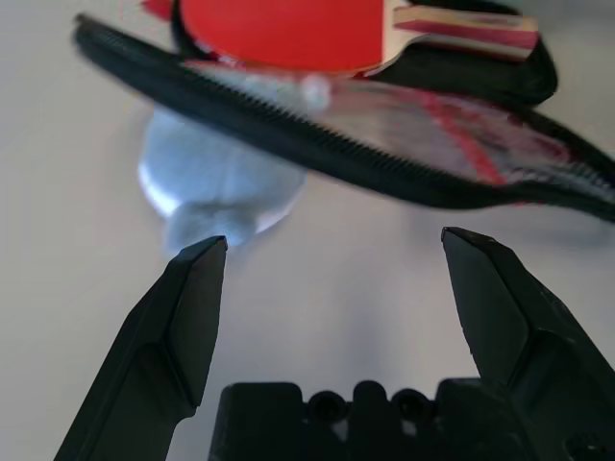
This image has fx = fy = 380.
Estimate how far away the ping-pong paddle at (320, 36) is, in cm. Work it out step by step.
True span ≈ 24.7 cm
Edges: (192, 36), (537, 36)
Span in the image = 537 - 192 = 345 px
Depth = focal length * true span / span in the image = 380 * 24.7 / 345 = 27.2 cm
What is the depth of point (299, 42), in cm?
26.5
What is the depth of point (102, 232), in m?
0.191
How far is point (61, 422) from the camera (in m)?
0.150
